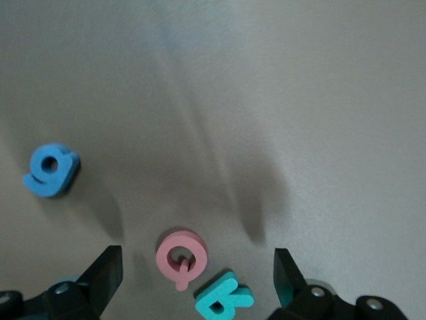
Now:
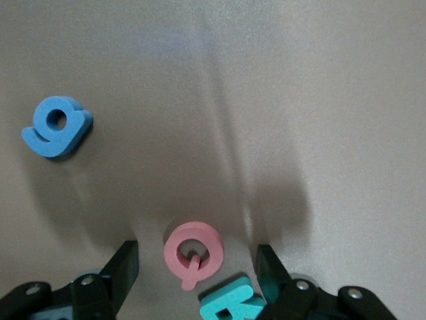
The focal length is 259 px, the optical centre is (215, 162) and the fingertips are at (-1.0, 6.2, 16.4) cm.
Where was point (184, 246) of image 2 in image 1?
[174, 253]
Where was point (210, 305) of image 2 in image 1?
[203, 300]
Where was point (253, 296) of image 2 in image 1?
[239, 287]
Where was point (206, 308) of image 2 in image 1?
[200, 303]
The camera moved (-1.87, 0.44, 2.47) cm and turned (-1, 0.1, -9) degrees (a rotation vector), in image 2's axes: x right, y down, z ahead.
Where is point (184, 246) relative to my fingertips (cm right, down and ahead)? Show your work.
Same point in image 1: (174, 253)
Lens distortion: small
Corrected for the turn = (174, 253) rotated by (1, -0.1, 9) degrees = (160, 240)
Parallax in x = 160 - 184 = -24 px
Pixels from centre = 160 - 215 = -55 px
Depth = (focal length × move right - pixels from centre × move ahead) / parallax = (259 × (-1.87) - (-55) × 2.47) / (-24) = (-484.33 - (-135.85)) / (-24) = -348.48 / (-24) = 14.5 cm
Right of the camera = (x - centre x) × depth / focal length = (184 - 215) × 14.5 / 259 = -1.7 cm
Down from the camera = (y - centre y) × depth / focal length = (246 - 162) × 14.5 / 259 = 4.7 cm
Offset = (right, down, depth) - fingertips = (-1.7, 4.7, 14.5) - (-1.0, 6.2, 16.4) = (-0.7, -1.5, -1.9) cm
Between the fingers? maybe
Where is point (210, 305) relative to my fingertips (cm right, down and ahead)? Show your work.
Same point in image 1: (203, 300)
Lens distortion: small
Corrected for the turn = (203, 300) rotated by (1, -0.1, 9) degrees = (182, 291)
Parallax in x = 182 - 210 = -28 px
Pixels from centre = 182 - 215 = -33 px
Depth = (focal length × move right - pixels from centre × move ahead) / parallax = (259 × (-1.87) - (-33) × 2.47) / (-28) = (-484.33 - (-81.51)) / (-28) = -402.82 / (-28) = 14.4 cm
Right of the camera = (x - centre x) × depth / focal length = (210 - 215) × 14.4 / 259 = -0.3 cm
Down from the camera = (y - centre y) × depth / focal length = (305 - 162) × 14.4 / 259 = 8.0 cm
Offset = (right, down, depth) - fingertips = (-0.3, 8.0, 14.4) - (-1.0, 6.2, 16.4) = (0.7, 1.8, -2.0) cm
Between the fingers? maybe
